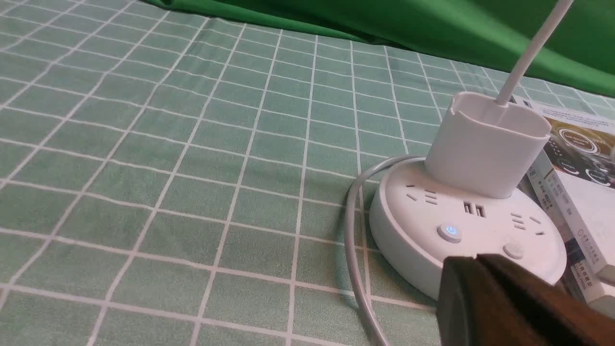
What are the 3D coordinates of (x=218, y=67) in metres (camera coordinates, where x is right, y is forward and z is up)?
(-0.100, 0.479, 0.122)

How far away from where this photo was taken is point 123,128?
0.36 metres

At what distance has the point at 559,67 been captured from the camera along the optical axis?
0.61 metres

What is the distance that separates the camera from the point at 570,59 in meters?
0.61

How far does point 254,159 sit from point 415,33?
36.7cm

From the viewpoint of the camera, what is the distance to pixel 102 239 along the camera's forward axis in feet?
0.89

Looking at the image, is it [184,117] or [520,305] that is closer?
[520,305]

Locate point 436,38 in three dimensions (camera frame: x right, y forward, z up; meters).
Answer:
(0.179, 0.611, 0.197)

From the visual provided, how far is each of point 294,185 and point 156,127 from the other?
13.2 centimetres

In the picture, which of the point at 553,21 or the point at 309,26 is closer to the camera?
the point at 553,21

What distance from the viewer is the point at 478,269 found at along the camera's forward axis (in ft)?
0.35

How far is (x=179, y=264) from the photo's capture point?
0.27 m

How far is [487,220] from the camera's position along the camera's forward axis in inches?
11.77

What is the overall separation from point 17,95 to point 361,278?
0.33 meters

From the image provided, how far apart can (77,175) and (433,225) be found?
24.9cm

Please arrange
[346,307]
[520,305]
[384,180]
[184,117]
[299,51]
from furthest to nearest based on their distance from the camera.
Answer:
[299,51]
[184,117]
[384,180]
[346,307]
[520,305]

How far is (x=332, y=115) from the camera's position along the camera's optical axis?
440 millimetres

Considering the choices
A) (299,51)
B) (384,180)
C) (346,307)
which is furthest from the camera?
(299,51)

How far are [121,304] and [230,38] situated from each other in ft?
1.29

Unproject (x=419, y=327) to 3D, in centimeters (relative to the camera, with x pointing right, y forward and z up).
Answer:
(6.6, 26.0, -8.9)

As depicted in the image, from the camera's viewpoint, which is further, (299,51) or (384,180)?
(299,51)

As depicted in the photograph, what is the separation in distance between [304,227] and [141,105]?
0.20 meters

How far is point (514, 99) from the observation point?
552mm
